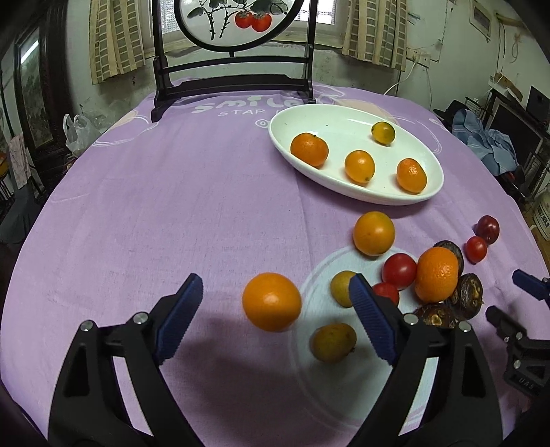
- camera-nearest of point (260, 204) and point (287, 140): point (260, 204)
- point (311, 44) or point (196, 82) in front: point (311, 44)
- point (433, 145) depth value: 32.8 centimetres
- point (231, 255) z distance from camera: 16.9 centimetres
